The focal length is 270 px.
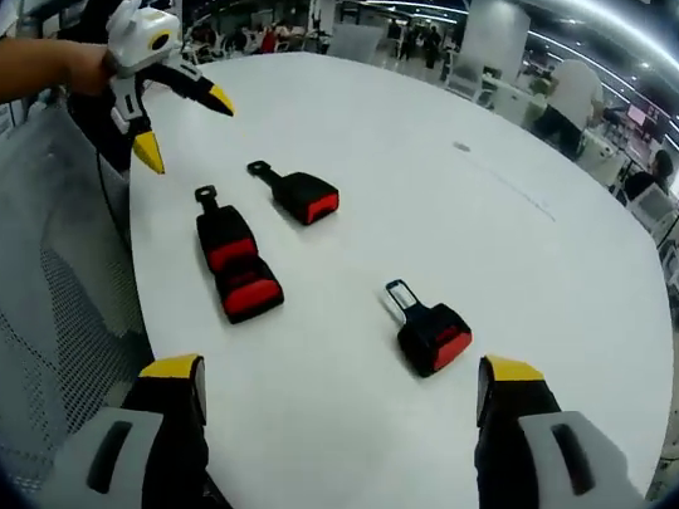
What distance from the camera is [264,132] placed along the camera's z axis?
1.547 feet

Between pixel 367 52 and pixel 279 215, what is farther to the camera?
pixel 367 52

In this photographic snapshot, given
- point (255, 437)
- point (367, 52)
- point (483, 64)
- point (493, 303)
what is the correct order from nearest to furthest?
point (255, 437)
point (493, 303)
point (367, 52)
point (483, 64)

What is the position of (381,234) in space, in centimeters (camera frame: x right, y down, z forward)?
(5.0, -2.4, 31.4)

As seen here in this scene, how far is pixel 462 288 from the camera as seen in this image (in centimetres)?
26.9

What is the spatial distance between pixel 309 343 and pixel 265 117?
1.661 ft

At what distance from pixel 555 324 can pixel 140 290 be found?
475 millimetres

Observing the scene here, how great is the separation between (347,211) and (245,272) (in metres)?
0.17

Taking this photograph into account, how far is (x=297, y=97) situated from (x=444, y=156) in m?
0.41

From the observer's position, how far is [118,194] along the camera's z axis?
0.986 ft

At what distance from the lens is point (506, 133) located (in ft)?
2.33

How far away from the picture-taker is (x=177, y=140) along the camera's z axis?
0.44m

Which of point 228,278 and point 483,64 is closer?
point 228,278

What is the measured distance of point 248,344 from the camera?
0.659ft

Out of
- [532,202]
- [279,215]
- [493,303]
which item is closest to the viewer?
[493,303]

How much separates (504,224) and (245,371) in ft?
1.36

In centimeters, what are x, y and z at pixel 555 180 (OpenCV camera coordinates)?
(62.5, -21.0, 56.3)

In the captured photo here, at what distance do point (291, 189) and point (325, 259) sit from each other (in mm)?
95

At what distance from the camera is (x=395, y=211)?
1.149 feet

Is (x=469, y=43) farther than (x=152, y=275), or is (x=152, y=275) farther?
(x=469, y=43)

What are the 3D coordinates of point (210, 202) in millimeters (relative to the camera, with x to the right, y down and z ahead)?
(-161, -64, 303)

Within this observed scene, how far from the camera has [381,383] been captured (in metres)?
0.19

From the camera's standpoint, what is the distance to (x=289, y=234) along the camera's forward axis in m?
0.29
